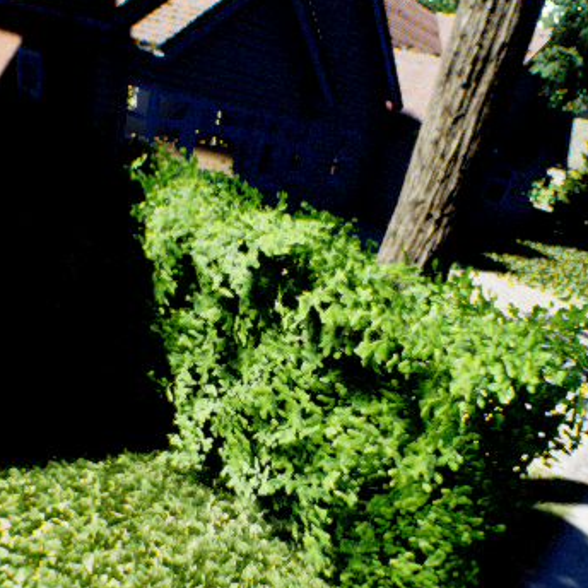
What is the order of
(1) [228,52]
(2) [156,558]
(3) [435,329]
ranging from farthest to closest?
(1) [228,52], (2) [156,558], (3) [435,329]

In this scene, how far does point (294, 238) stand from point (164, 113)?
73.5 ft

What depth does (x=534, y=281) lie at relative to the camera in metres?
16.9

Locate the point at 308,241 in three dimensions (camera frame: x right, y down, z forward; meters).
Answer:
(0.08, -0.32, 3.74)

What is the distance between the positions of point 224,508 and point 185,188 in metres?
2.56

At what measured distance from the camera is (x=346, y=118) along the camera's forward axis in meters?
17.1

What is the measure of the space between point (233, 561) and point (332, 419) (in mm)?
1274

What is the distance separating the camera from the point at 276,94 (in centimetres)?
1295

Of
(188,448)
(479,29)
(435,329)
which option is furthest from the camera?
(188,448)

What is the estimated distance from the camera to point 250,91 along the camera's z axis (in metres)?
12.3

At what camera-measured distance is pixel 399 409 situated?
10.7 feet

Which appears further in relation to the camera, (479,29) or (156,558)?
(479,29)

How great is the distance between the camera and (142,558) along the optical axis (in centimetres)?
348

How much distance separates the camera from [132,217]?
15.7 feet

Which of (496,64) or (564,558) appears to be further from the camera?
(564,558)

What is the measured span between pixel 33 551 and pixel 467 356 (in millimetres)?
2942

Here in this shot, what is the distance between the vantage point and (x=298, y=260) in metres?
3.80

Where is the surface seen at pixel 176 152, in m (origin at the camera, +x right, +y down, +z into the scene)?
(-4.78, -5.47, 22.84)

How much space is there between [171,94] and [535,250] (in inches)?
683

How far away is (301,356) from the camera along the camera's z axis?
3586 mm

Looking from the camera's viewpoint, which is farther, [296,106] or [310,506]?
[296,106]

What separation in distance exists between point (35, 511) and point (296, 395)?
206 centimetres

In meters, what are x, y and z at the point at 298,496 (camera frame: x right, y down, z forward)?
(0.03, 1.56, 4.01)
